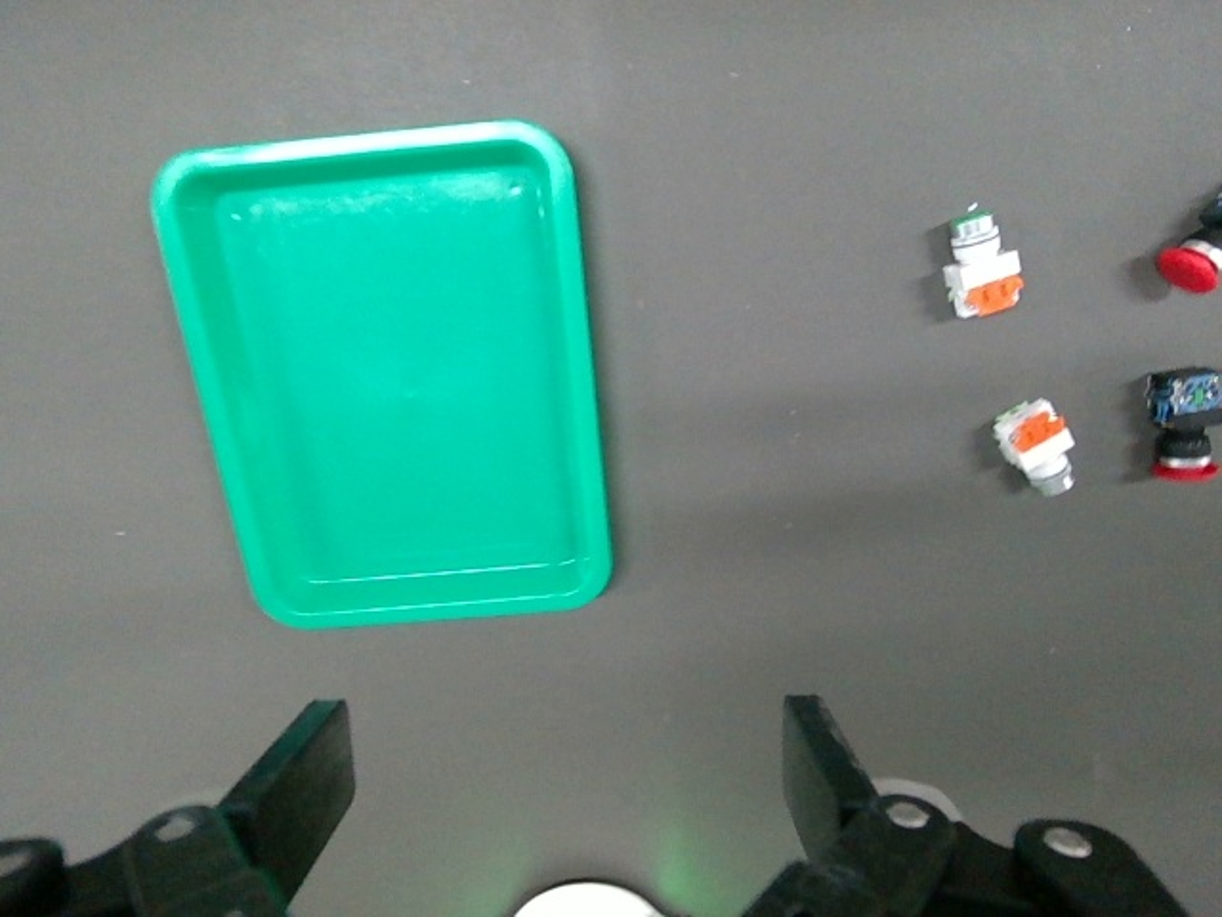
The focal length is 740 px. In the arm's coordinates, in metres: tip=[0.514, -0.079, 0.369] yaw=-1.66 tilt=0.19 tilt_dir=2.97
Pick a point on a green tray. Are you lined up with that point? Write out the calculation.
Green tray: at (379, 291)
Spot straight below the gripper: (609, 408)
Gap right in the picture ≈ -0.154 m
Gap up in the picture ≈ 0.085 m
Picture right, in the arm's axes = (cos(yaw), sin(yaw)) = (cos(-1.66), sin(-1.66)) = (-0.089, -0.996)
Picture up, in the arm's axes = (-sin(yaw), cos(yaw)) = (0.996, -0.089)
Move = gap right × picture right + gap up × picture up = -0.154 × (-0.089, -0.996) + 0.085 × (0.996, -0.089) = (0.098, 0.146) m
Target = tip + move = (0.514, -0.079) + (0.098, 0.146) = (0.612, 0.067) m
Distance to move = √(0.098² + 0.146²) = 0.176 m
Lined up (within 0.02 m)? 0.176 ≥ 0.02, so no
